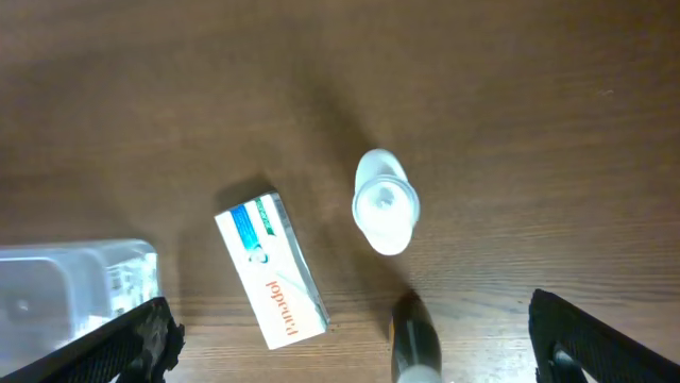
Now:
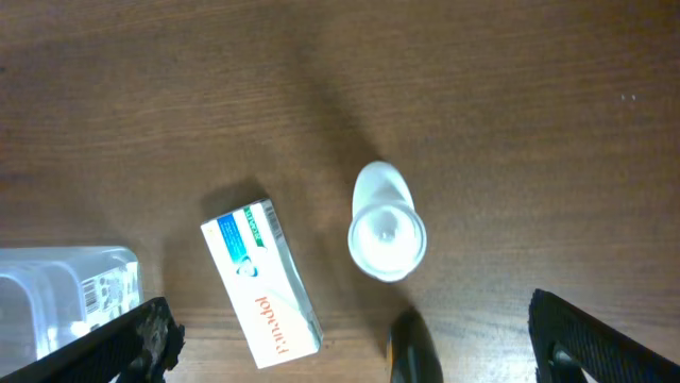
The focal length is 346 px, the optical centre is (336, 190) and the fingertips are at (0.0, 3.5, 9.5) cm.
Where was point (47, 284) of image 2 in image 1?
[80, 267]
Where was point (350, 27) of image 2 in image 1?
[348, 34]
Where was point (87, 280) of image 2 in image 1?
[112, 266]
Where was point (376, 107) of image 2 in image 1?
[374, 106]
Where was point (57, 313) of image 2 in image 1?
[91, 294]
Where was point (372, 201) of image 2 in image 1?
[372, 178]
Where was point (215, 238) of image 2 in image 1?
[228, 228]
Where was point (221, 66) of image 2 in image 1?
[230, 73]
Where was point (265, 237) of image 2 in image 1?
[274, 226]
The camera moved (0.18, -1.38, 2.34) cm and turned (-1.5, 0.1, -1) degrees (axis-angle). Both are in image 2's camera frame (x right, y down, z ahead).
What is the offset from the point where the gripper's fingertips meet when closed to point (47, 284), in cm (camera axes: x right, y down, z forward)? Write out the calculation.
Same point in image 1: (80, 267)
Lens distortion: small
With the camera's turn undone = (80, 267) rotated by (1.5, -0.1, 1) degrees = (79, 253)
Shift in x = 79 - 47 = 32 px
Pixels from centre = 79 - 336 = -257 px
Depth = (focal length · move right - pixels from centre · move ahead) / shift = (346 · 0.18 - (-257) · 2.34) / 32 = (62.28 - (-601.38)) / 32 = 663.66 / 32 = 20.7 cm
Right of the camera ≈ -17.6 cm
Down from the camera ≈ 5.7 cm
From the fingertips = (right, down, depth) - fingertips = (-17.6, 5.7, 20.7) - (0.0, 3.5, 9.5) = (-17.6, 2.2, 11.2) cm
Between the fingers? no
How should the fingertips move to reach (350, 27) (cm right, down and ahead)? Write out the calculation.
Same point in image 1: (348, 34)
Lens distortion: small
With the camera's turn undone = (348, 34) rotated by (1.5, -0.1, 1) degrees = (350, 23)
Shift in y = 23 - 27 = -4 px, too small to triangulate
Depth by eye ≈ 26.6 cm
Right of the camera = (x - centre x) · depth / focal length = (350 - 336) · 26.6 / 346 = 1.1 cm
Down from the camera = (y - centre y) · depth / focal length = (27 - 190) · 26.6 / 346 = -12.5 cm
From the fingertips = (right, down, depth) - fingertips = (1.1, -12.5, 26.6) - (0.0, 3.5, 9.5) = (1.1, -16.0, 17.1) cm
Between the fingers? no
